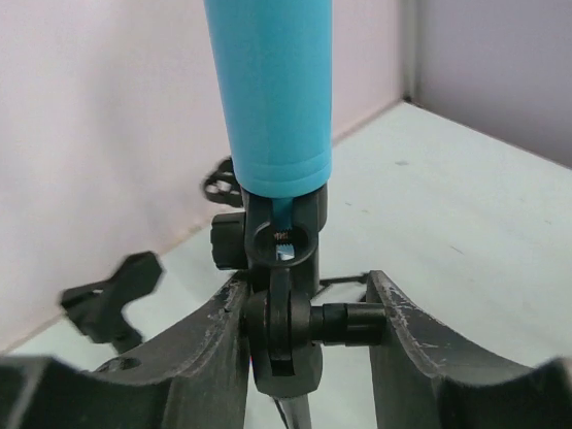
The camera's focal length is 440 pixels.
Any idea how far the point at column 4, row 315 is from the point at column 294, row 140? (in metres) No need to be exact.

0.65 metres

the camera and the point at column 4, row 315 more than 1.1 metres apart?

nope

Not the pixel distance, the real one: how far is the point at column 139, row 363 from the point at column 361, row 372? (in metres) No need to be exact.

0.46 metres

